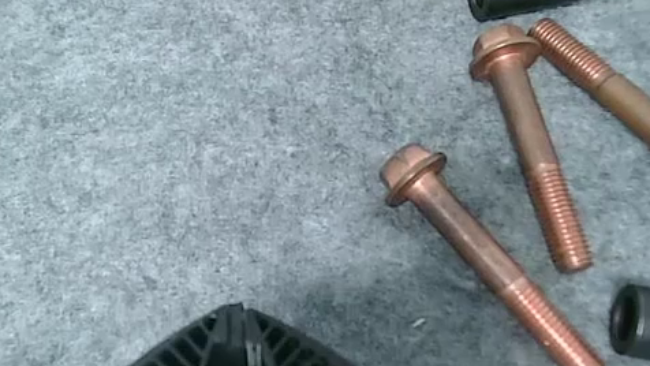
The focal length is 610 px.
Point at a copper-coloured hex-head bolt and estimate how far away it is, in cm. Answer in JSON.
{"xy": [410, 175], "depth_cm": 16.6}
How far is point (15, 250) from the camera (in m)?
0.18
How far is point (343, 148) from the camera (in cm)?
18.9
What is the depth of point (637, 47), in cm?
19.7
